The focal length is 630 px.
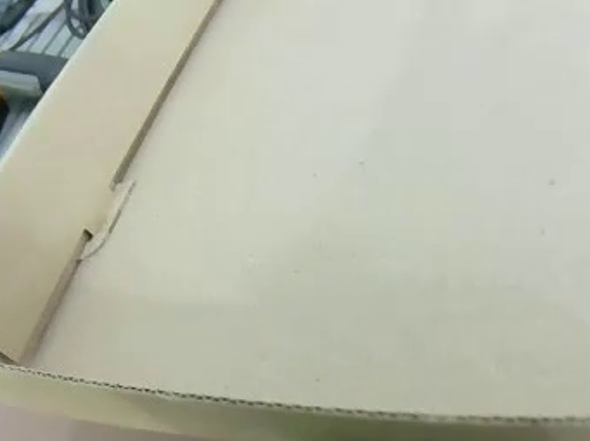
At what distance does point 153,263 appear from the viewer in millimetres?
203

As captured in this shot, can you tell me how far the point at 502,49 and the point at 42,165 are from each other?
0.166 metres

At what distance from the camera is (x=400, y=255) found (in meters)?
0.147

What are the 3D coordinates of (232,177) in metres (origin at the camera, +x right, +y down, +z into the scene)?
(-0.021, -0.014, 0.209)

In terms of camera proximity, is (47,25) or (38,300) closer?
(38,300)

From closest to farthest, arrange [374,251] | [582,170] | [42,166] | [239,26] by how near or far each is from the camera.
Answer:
[582,170] < [374,251] < [42,166] < [239,26]

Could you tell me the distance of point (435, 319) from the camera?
0.129 meters

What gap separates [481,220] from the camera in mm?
139

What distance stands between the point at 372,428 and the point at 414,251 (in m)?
0.052

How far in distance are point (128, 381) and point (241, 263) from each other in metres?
0.046

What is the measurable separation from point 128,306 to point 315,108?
8.9cm

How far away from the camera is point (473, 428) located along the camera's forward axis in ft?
0.310

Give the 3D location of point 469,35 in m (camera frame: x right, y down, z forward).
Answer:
(0.054, -0.057, 0.184)

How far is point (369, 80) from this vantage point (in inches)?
7.90

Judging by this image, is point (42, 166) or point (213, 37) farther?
point (213, 37)

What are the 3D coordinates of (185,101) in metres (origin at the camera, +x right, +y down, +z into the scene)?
(-0.047, -0.052, 0.267)

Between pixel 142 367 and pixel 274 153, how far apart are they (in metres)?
0.080

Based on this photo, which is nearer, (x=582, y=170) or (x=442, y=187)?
(x=582, y=170)

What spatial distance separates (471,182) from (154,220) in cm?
11.6

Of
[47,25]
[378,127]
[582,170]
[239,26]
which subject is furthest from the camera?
[47,25]

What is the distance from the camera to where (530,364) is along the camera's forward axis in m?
0.110

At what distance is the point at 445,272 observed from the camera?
0.447ft

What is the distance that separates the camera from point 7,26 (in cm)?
68.4
